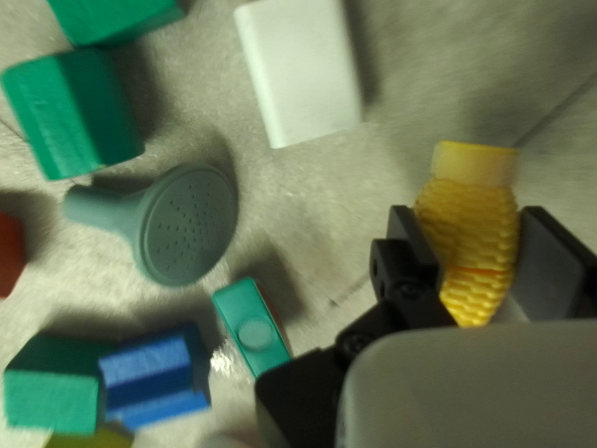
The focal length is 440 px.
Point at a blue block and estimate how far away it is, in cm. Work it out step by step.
Pixel: (156, 369)
Edge pixels: (143, 339), (166, 418)
Span in pixels = √((166 − 143)² + (418 − 339)²) = 82 px
Physical span ≈ 3.8 cm
Depth = focal length × physical span ÷ span in pixels = 440 × 3.8 ÷ 82 = 20.4 cm
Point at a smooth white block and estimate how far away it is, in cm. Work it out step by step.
Pixel: (292, 30)
Edge pixels: (252, 78), (352, 50)
Span in pixels = √((352 − 252)² + (78 − 50)²) = 104 px
Physical span ≈ 3.9 cm
Depth = focal length × physical span ÷ span in pixels = 440 × 3.9 ÷ 104 = 16.5 cm
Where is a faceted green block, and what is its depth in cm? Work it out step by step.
Pixel: (62, 87)
Edge pixels: (23, 130), (124, 93)
Span in pixels = √((124 − 23)² + (130 − 93)²) = 108 px
Physical span ≈ 3.8 cm
Depth = focal length × physical span ÷ span in pixels = 440 × 3.8 ÷ 108 = 15.5 cm
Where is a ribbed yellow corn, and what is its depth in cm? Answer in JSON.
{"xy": [466, 205], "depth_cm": 14.5}
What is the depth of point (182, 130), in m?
0.19
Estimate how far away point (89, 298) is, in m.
0.22
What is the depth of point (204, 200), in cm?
18.5
